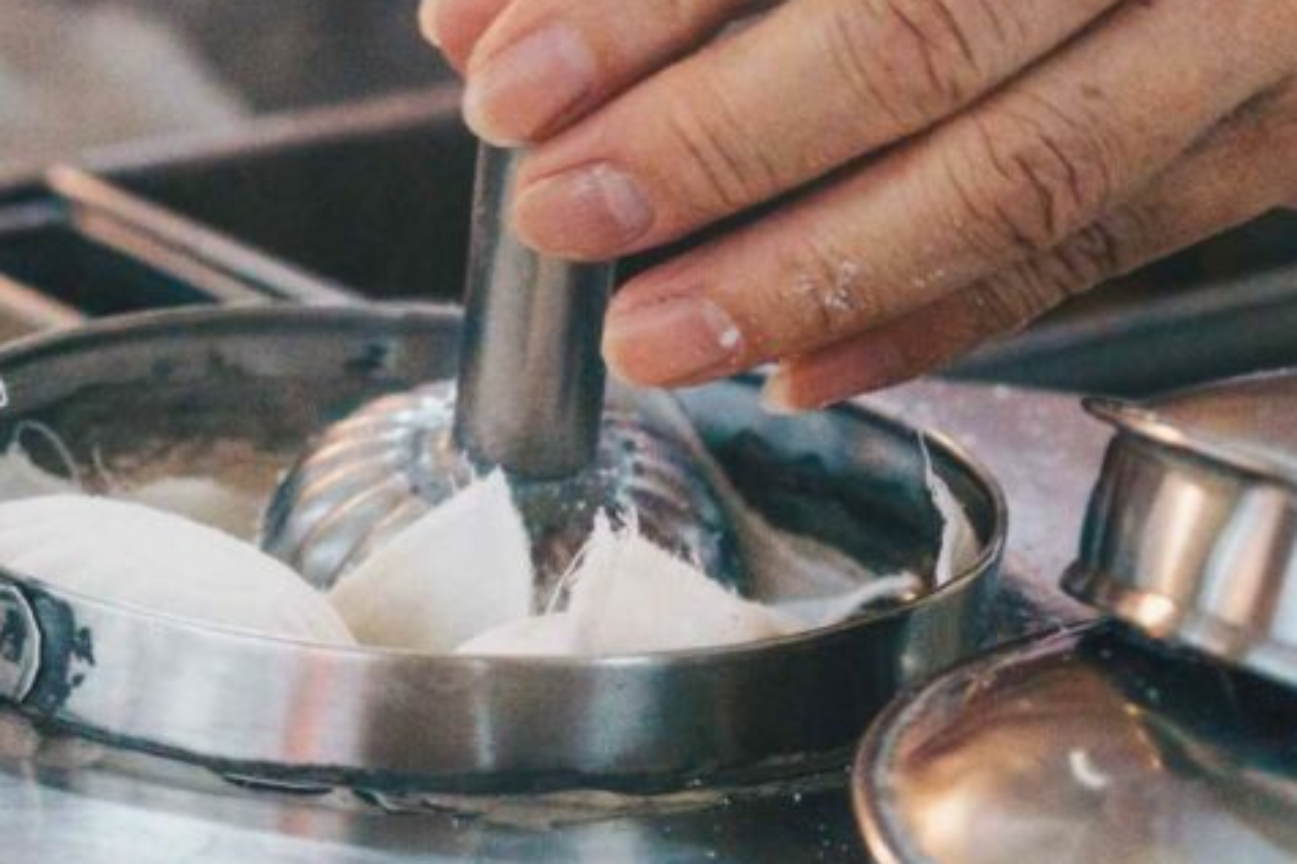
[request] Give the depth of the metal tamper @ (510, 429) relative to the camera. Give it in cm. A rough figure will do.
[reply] 68cm
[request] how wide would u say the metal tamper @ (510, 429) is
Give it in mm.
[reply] 64mm
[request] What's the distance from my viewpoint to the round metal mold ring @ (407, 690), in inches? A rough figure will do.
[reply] 24in
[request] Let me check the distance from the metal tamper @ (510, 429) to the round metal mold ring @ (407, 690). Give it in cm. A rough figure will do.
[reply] 7cm
